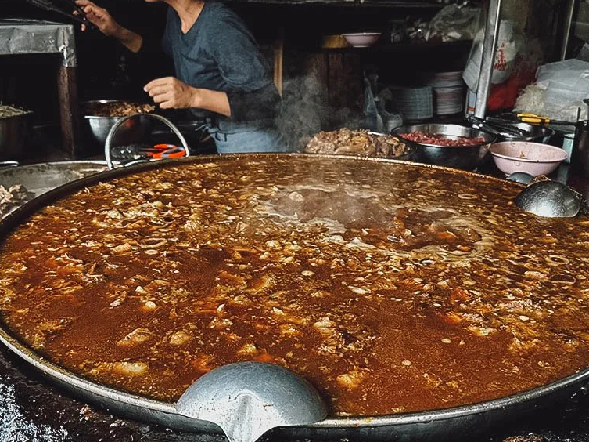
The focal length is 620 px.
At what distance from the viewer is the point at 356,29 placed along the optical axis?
5.90 m

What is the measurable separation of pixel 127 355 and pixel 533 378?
0.80m

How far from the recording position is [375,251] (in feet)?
5.73

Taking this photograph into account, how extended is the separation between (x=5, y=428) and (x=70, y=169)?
7.39 feet

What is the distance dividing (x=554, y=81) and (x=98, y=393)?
16.4ft

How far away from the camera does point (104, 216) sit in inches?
75.5

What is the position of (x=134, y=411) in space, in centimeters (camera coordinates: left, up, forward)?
(27, -33, 106)

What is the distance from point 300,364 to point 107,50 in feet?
12.0

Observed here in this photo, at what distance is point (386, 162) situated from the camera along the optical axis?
2.67 meters

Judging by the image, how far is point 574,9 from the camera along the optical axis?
6.04 metres

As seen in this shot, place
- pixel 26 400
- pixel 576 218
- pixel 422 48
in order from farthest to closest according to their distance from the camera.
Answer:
pixel 422 48
pixel 576 218
pixel 26 400

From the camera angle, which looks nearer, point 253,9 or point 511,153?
point 511,153

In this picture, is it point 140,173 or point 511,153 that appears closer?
point 140,173

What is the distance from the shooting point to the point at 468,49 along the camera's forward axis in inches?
263

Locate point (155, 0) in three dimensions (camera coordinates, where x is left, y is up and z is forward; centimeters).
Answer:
(77, 121, 352)

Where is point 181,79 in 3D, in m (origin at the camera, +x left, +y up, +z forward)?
(0.72, 0.90, 4.05)

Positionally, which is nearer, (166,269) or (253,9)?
(166,269)

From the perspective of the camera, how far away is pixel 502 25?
5.27 metres

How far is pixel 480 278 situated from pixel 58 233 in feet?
3.86

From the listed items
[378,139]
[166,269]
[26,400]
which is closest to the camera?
[26,400]

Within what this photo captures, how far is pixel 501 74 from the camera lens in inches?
207

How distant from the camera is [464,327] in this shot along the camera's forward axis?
1363mm

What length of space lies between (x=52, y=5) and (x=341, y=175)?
5.72 feet
